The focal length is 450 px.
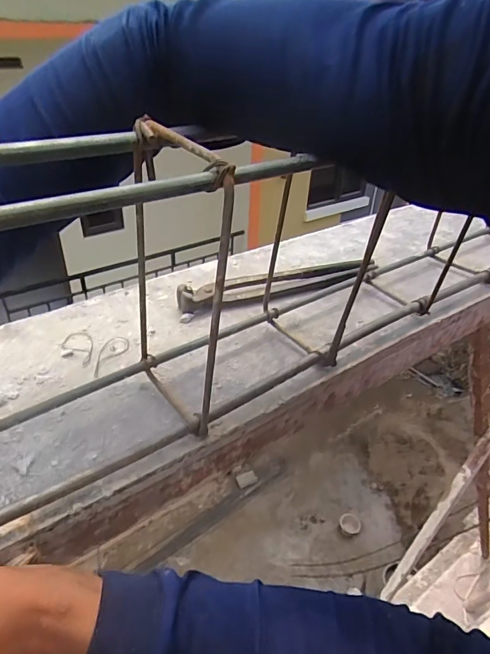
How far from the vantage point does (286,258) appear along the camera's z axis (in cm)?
56.8

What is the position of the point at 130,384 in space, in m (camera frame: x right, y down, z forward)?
(-0.094, 0.048, 0.366)

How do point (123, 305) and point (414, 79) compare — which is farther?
point (123, 305)

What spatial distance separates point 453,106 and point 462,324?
342mm

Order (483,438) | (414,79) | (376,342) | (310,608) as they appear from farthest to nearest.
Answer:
1. (483,438)
2. (376,342)
3. (310,608)
4. (414,79)

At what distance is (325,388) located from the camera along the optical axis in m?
0.388

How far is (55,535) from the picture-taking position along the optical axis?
27.6 cm

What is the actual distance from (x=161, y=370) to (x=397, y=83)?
0.891 ft

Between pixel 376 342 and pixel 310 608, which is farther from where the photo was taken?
pixel 376 342

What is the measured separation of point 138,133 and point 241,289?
0.256 meters

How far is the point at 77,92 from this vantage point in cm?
25.0

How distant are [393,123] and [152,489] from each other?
0.273 metres

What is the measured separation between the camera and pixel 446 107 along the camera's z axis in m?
0.209

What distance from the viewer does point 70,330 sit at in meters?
0.428

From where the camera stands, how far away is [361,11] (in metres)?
0.241

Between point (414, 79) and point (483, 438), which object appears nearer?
point (414, 79)

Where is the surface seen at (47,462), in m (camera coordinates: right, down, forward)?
(-0.135, 0.093, 0.304)

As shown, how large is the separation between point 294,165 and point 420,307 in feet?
0.898

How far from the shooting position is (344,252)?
592 millimetres

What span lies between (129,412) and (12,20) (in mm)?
2746

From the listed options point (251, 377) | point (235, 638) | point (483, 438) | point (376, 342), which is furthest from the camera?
point (483, 438)

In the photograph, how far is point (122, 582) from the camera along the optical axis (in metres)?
0.253

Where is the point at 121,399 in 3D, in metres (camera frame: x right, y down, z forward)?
(-0.099, 0.057, 0.355)
